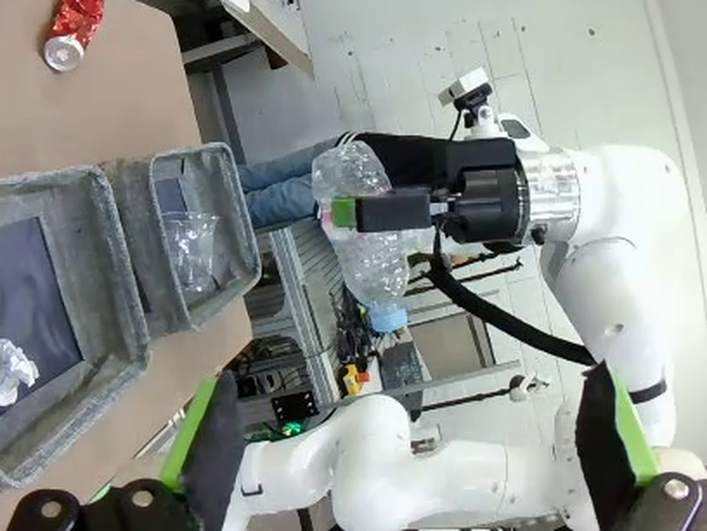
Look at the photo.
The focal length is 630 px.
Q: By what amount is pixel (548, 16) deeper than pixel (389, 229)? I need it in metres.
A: 2.67
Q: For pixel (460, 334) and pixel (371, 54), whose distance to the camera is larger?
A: pixel (371, 54)
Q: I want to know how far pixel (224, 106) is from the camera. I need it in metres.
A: 3.44
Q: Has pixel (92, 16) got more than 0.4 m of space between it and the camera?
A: Yes.
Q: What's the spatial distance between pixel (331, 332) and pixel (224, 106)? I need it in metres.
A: 1.78
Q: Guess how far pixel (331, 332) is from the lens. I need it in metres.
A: 2.23
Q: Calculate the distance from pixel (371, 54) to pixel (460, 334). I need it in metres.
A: 1.58
